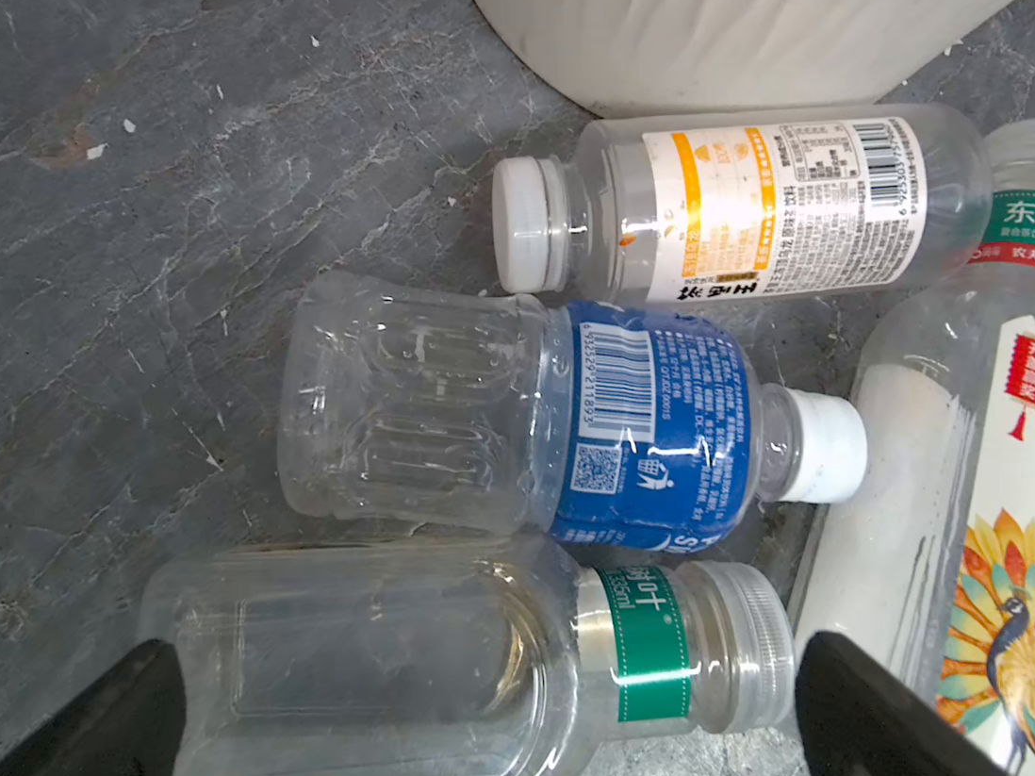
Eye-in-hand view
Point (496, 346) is 5.9 cm above the floor.
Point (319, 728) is 6.0 cm above the floor.
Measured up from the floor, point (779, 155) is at 5.8 cm.
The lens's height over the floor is 21.7 cm.
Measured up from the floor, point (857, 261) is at 4.5 cm.
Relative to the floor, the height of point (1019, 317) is 6.0 cm.
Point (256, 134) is 0.0 cm above the floor.
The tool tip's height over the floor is 11.4 cm.
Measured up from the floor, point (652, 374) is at 6.4 cm.
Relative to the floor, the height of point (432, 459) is 5.7 cm.
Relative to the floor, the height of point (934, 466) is 5.5 cm.
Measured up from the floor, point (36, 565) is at 0.0 cm.
